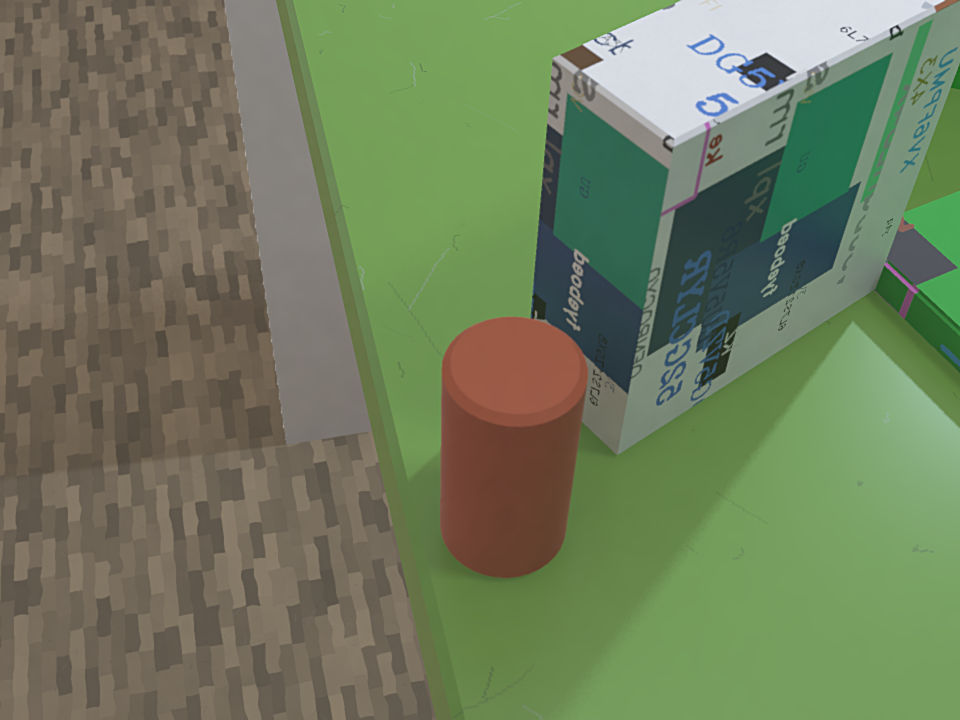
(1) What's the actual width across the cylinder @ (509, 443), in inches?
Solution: About 0.9 in across.
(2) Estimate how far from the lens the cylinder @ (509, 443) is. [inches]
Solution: It's roughly 8.0 in from the lens.
